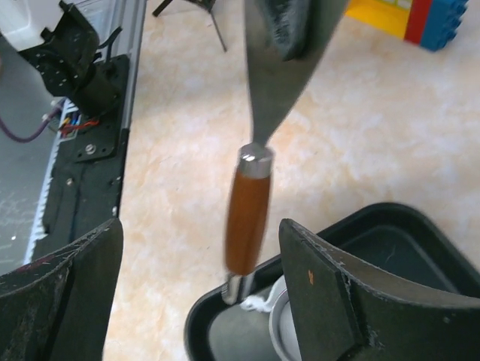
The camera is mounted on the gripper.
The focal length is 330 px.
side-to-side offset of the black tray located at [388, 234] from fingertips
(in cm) 17.0 centimeters to the right to line up with the black tray located at [388, 234].
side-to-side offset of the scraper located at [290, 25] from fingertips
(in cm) 3.4 centimeters to the right to line up with the scraper located at [290, 25].
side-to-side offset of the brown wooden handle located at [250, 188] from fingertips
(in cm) 2.6 centimeters to the right to line up with the brown wooden handle located at [250, 188].
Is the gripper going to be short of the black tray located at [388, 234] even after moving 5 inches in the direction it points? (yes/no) no
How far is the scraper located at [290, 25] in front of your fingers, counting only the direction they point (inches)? The scraper located at [290, 25] is 1.7 inches ahead.
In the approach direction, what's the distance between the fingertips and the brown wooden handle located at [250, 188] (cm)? Around 2.9 centimeters forward.
